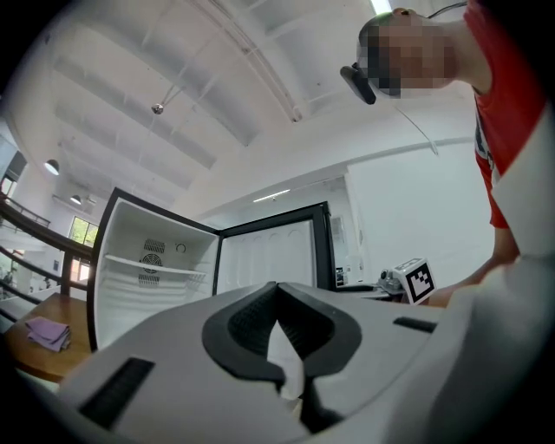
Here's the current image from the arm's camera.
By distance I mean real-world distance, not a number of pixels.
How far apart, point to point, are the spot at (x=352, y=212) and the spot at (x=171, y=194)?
6.02 meters

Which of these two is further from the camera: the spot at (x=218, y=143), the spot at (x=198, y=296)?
the spot at (x=218, y=143)

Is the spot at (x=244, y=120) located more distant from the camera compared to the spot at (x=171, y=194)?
no

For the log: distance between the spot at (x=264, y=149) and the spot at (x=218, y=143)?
1.41 meters

